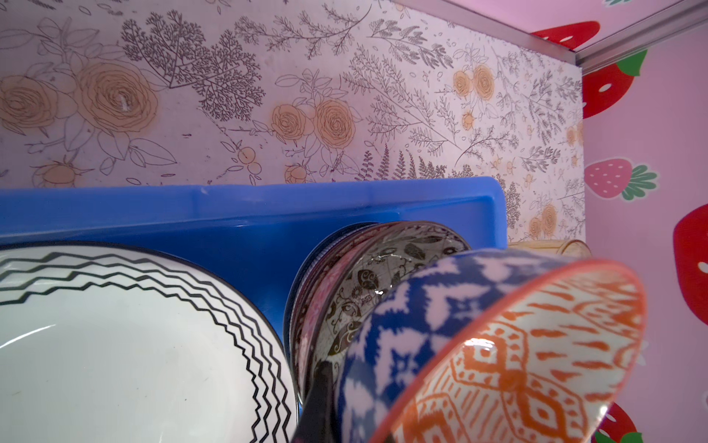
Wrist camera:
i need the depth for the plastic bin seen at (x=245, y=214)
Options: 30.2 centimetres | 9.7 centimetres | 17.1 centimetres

9.7 centimetres

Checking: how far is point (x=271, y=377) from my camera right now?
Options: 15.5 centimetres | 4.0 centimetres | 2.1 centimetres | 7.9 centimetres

15.5 centimetres

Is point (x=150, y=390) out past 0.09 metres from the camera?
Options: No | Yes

Yes

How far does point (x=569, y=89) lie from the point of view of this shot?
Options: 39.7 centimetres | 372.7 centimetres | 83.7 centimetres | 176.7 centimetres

39.7 centimetres

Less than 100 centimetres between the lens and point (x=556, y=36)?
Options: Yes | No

Yes

